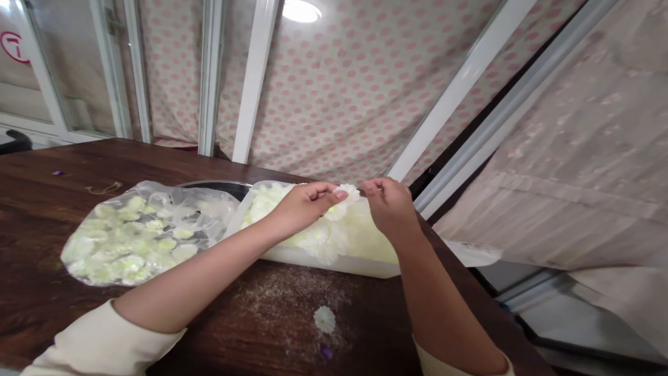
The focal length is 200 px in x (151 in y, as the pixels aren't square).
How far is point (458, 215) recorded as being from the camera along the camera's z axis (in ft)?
2.80

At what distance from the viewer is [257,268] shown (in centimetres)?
34.4

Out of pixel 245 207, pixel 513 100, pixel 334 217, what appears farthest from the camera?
pixel 513 100

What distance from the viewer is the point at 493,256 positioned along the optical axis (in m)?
0.77

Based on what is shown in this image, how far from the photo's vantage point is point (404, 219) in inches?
11.13

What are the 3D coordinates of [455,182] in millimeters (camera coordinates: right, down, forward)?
(415, -30, 826)

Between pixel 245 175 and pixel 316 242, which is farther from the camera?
pixel 245 175

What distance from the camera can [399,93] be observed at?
0.70 meters

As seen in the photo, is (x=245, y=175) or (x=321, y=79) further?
(x=245, y=175)

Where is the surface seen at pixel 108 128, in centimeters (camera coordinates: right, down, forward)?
(-101.4, -35.8, 71.9)

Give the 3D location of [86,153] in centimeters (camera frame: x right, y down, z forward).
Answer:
(-74.8, -13.6, 47.7)

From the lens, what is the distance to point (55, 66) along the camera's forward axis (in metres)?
0.53

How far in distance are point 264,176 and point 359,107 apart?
0.47 meters

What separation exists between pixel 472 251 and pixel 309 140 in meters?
0.73

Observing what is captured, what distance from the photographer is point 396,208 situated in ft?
0.94

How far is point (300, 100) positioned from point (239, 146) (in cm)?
31.5

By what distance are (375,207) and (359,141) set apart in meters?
0.59

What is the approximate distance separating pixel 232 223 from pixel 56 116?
106.8 cm

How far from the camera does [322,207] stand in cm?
24.3

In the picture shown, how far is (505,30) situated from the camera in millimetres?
585

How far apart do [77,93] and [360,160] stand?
1.21 m

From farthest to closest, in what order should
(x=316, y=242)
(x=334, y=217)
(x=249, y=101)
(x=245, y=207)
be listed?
(x=249, y=101) > (x=245, y=207) > (x=316, y=242) > (x=334, y=217)
